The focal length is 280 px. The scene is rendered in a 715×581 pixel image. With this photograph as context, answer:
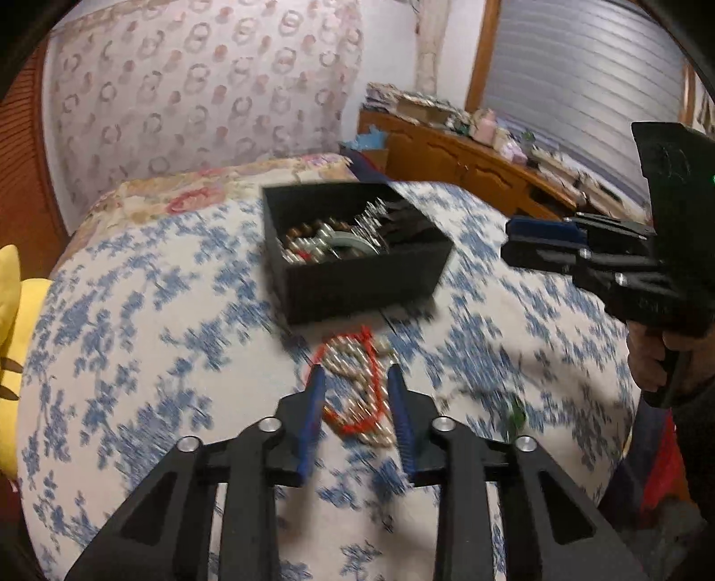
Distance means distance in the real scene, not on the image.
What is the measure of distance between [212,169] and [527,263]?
1413 millimetres

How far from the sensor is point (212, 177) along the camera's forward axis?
1.04 metres

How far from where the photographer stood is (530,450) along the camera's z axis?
60 millimetres

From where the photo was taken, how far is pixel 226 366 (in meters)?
0.16

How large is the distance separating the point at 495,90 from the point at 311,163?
4.710 ft

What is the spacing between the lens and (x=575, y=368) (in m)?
0.20

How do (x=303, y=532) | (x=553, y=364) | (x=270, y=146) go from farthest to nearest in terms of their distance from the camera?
(x=270, y=146), (x=553, y=364), (x=303, y=532)

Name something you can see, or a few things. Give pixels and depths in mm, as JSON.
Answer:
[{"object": "bedspread", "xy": [156, 335], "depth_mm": 166}, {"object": "black box", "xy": [367, 277], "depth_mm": 184}, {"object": "cluttered wooden dresser", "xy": [469, 156], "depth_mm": 1281}]

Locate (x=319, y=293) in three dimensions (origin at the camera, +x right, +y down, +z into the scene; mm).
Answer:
(-24, -7, 176)

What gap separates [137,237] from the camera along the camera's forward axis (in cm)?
24.6

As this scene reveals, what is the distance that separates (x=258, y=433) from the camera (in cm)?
7.1

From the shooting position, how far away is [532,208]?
1.09 meters

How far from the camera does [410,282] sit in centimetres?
20.6

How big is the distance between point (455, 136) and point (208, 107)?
5.373 feet

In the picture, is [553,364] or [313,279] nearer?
[313,279]

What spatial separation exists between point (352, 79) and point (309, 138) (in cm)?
61.6

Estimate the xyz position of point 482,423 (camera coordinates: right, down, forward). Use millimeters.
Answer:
(83, 78, 156)

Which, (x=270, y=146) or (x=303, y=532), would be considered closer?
(x=303, y=532)
